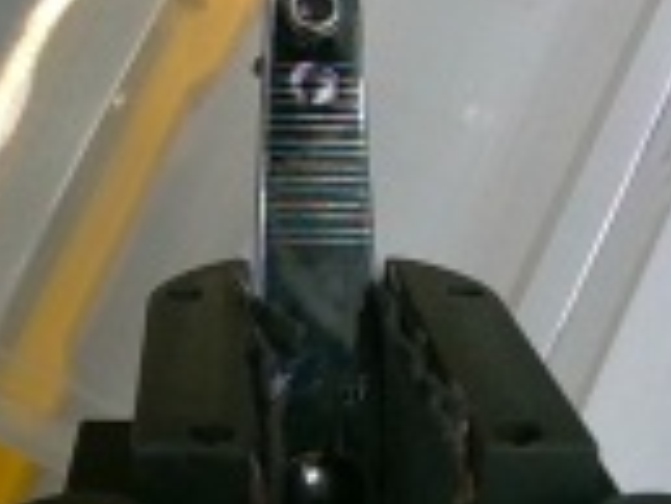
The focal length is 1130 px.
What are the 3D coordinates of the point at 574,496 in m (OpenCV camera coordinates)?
(0.016, 0.016, 0.077)

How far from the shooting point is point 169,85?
0.988 feet

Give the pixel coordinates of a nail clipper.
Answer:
(314,142)

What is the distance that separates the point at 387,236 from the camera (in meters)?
0.320

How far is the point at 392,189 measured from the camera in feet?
1.062

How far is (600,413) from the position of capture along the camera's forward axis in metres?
0.312

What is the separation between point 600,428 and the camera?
31.1cm

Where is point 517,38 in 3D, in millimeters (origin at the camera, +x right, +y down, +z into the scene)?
(51, -61, 336)

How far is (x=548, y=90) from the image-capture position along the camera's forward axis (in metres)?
0.333

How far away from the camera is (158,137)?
30.0cm

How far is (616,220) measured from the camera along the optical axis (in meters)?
0.122
